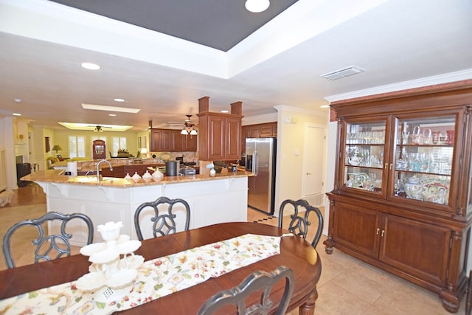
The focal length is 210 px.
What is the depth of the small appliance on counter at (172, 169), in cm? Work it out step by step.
Edges: (171, 160), (171, 176)
Actual span ≈ 26.0 cm
Span in the image = 176 - 160 = 16 px
Distance = focal length · actual span / span in the image = 210 · 26.0 / 16 = 341.2 cm
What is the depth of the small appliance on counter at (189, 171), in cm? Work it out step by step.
Edges: (179, 170), (196, 170)
Actual span ≈ 27.8 cm
Span in the image = 196 - 179 = 17 px
Distance = focal length · actual span / span in the image = 210 · 27.8 / 17 = 343.4 cm
